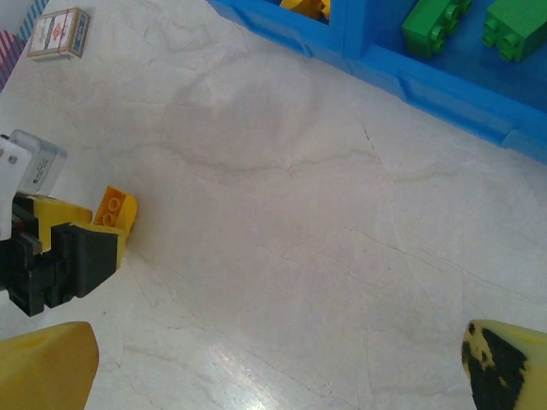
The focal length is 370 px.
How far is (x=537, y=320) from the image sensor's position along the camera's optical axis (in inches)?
8.64

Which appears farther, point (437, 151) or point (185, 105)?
point (185, 105)

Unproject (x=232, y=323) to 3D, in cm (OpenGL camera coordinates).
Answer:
(-3.4, -9.8, -30.7)

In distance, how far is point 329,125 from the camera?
299 mm

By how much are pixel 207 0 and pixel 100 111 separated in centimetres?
19.6

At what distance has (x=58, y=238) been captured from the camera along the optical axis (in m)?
0.285

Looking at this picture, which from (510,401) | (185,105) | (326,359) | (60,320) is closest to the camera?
(510,401)

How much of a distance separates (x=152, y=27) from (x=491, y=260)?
15.93 inches

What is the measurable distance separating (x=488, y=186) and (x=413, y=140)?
0.058 metres

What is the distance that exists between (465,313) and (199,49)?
1.093 feet

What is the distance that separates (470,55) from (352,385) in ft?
0.804

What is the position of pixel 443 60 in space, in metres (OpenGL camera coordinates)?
(0.122, 0.104, -0.263)

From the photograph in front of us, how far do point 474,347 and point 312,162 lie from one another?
22.3 cm

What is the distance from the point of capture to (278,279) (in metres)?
0.296

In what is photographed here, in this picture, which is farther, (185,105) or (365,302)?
(185,105)

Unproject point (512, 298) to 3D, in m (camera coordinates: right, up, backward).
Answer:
(0.147, -0.057, -0.227)

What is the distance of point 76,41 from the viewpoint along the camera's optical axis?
45.5 cm

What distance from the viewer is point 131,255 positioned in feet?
1.209

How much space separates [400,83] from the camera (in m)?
0.231

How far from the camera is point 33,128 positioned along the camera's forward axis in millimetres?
481

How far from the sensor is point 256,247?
0.310m

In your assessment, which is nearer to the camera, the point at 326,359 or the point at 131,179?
the point at 326,359

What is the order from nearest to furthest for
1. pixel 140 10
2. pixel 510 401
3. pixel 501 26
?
pixel 510 401, pixel 501 26, pixel 140 10
